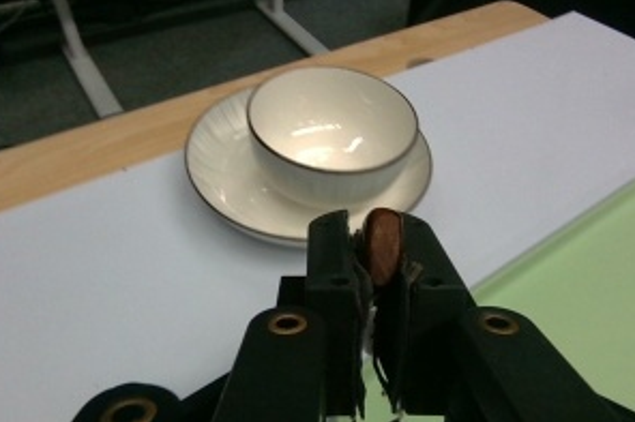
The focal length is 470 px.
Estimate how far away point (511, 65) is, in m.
0.51
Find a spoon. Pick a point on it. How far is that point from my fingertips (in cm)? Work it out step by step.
Where the fingertips would meet: pixel (361, 266), depth ≈ 11.4 cm
Spoon: pixel (385, 240), depth ≈ 9.2 cm
Ahead = object depth - fingertip depth = 9.2 - 11.4 = -2.2 cm
Right of the fingertips ≈ 0.3 cm
Down from the fingertips ≈ -0.7 cm
Distance = √(ahead² + right² + down²) = √((-2.2)² + 0.3² + (-0.7)²) = 2.3 cm
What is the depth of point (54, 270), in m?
0.30
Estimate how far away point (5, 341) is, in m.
0.27
